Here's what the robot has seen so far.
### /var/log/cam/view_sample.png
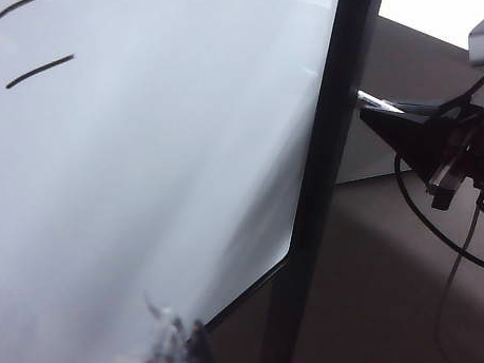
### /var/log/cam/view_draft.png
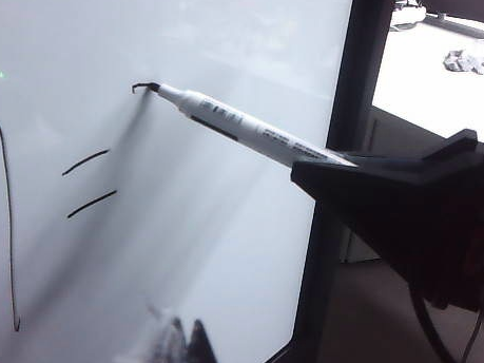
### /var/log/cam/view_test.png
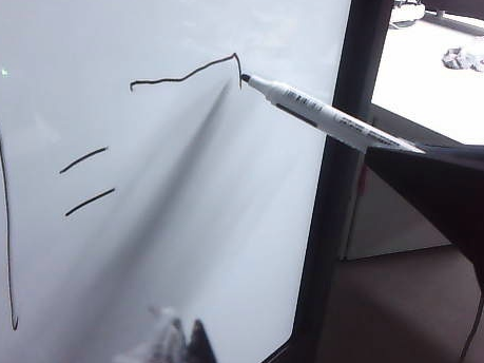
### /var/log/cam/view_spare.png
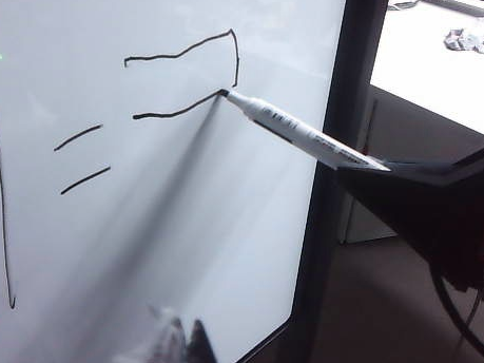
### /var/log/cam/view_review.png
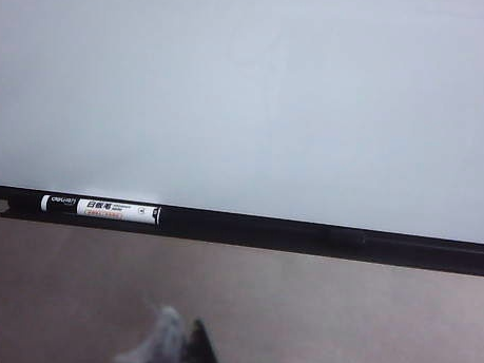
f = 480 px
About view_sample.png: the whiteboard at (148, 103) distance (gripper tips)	17 cm
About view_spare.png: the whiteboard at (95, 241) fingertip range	21 cm
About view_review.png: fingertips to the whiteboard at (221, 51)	30 cm
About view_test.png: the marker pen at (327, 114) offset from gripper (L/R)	right: 6 cm
